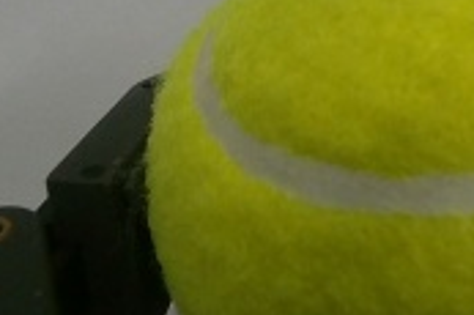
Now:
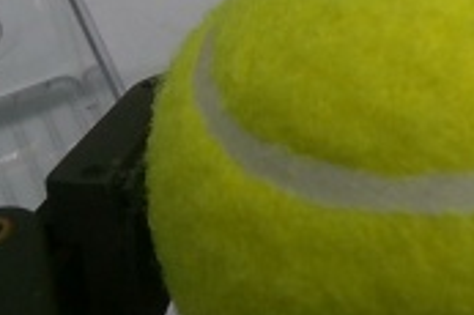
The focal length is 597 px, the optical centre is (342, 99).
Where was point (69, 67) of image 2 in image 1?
out of view
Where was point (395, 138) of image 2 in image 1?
moved
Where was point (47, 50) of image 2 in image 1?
out of view
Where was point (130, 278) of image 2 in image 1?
on the gripper
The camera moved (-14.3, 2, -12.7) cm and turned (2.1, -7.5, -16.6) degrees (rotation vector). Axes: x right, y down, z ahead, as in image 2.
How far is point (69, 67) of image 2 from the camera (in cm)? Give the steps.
In image 1: out of view, so can't triangulate
Depth ≈ 22.8 cm
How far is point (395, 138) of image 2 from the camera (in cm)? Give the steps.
In image 1: it moved, so can't triangulate
Depth ≈ 5.0 cm
